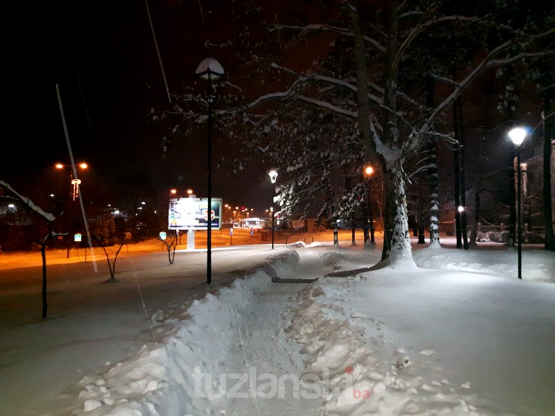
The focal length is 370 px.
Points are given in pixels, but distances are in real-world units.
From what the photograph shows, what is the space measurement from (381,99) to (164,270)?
12442mm

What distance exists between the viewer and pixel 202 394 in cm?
497

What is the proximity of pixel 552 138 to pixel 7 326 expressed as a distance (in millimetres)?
30462

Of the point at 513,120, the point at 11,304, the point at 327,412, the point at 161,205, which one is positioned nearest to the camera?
the point at 327,412

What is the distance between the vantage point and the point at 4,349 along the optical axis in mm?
5543

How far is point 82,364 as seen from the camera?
502cm

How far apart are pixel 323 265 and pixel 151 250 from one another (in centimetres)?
2482

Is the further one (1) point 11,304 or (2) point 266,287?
(2) point 266,287

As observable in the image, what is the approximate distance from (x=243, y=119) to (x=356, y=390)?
37.5ft

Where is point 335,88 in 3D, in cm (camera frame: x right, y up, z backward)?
(257, 530, -1625)

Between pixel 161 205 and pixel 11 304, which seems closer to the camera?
pixel 11 304

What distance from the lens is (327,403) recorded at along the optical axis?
4801mm

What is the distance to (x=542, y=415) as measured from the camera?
3645 mm

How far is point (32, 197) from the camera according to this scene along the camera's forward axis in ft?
113

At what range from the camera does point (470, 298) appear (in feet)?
28.9

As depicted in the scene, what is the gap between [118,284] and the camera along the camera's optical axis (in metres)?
12.4

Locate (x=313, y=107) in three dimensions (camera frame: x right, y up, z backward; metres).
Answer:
(1.64, 4.51, -16.50)

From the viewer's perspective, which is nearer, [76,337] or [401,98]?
[76,337]

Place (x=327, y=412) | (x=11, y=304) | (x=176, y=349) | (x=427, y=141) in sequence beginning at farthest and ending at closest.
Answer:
(x=427, y=141), (x=11, y=304), (x=176, y=349), (x=327, y=412)

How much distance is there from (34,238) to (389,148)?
37.0 m

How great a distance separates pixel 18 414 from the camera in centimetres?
374

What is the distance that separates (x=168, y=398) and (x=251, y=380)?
1.54m

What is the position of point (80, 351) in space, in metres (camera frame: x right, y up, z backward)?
(-2.95, -2.15, -5.50)
